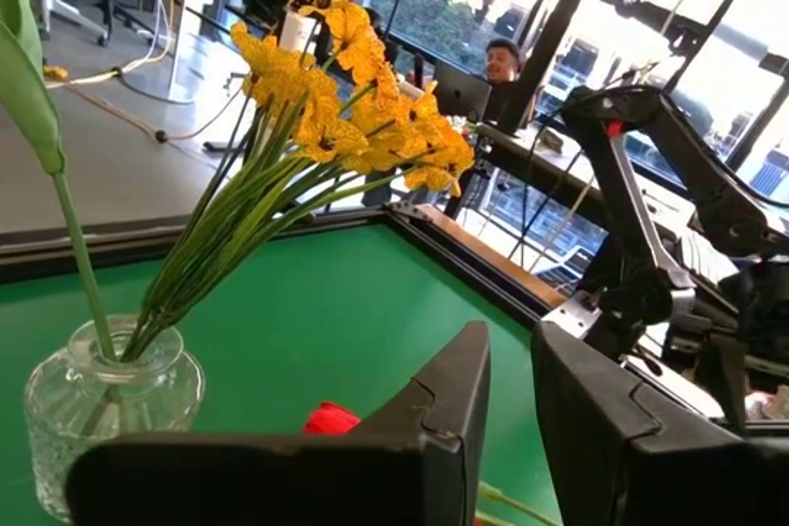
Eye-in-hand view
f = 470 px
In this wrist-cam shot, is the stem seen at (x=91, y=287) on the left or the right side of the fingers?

Left

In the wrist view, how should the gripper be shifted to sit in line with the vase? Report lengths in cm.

Left 17.4 cm, then down 7.3 cm

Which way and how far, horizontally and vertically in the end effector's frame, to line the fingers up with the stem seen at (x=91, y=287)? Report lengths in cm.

Left 17.8 cm, then down 2.6 cm

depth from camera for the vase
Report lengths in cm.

Approximately 21.2 cm

